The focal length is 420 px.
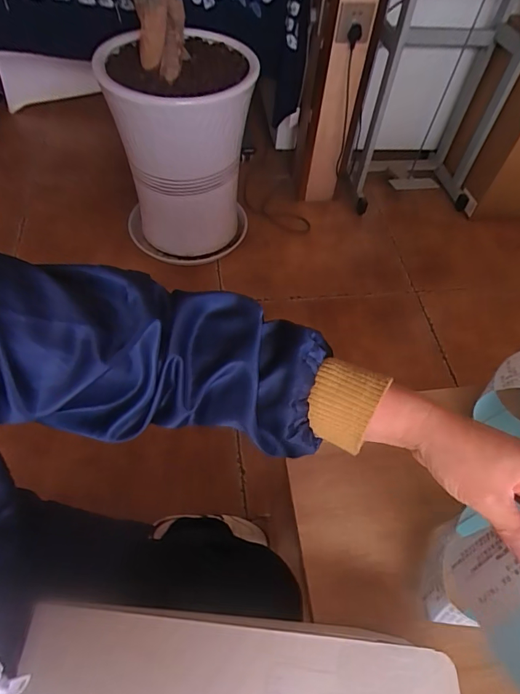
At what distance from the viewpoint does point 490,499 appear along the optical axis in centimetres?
27.6

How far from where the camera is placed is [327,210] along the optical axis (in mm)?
1533

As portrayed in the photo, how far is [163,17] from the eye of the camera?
3.012 ft

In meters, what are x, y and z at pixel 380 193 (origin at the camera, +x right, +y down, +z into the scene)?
(0.438, -0.558, 1.529)

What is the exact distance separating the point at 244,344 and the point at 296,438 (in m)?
0.08

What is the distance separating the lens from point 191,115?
0.96 meters

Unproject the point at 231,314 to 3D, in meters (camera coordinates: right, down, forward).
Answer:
(-0.022, -0.025, 0.333)

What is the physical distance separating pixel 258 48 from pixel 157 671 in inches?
58.69

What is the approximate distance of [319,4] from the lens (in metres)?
1.10

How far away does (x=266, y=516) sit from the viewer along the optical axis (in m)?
0.90

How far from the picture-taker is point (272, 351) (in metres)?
0.33

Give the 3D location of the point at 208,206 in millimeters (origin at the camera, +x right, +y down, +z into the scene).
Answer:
(-145, -396, 1195)

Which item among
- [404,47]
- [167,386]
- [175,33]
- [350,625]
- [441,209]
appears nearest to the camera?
[167,386]

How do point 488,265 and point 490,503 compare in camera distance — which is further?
point 488,265

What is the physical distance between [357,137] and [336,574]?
1.56 m

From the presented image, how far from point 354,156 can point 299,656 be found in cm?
169.0

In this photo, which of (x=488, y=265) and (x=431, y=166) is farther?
(x=431, y=166)

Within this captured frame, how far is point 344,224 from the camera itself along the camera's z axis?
1537mm

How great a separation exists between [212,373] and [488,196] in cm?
153.1

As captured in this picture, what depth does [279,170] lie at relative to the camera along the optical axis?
1.67m

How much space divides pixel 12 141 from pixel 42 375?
5.535ft

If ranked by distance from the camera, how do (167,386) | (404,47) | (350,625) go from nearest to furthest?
(167,386) < (350,625) < (404,47)
